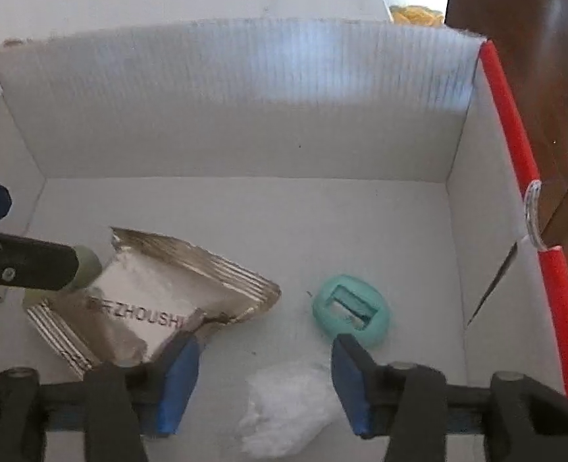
Depth estimate for the surface at [474, 90], please. Measure in centimeters.
23.0 cm
Depth estimate for the surface at [491, 240], please. Measure in centimeters.
20.5 cm
Depth estimate for the surface at [362, 393], please. Measure in centimeters.
9.9 cm
Depth estimate for the surface at [497, 419], please. Measure in centimeters.
7.6 cm
Depth estimate for the surface at [251, 265], please. Measure in centimeters.
27.0 cm
Depth estimate for the surface at [524, 171], please. Measure in centimeters.
16.8 cm
please estimate depth for the surface at [1, 188]
Measure in centimeters.
19.1 cm
Distance from the surface at [1, 188] to the surface at [491, 240] in centimeters?
21.9 cm
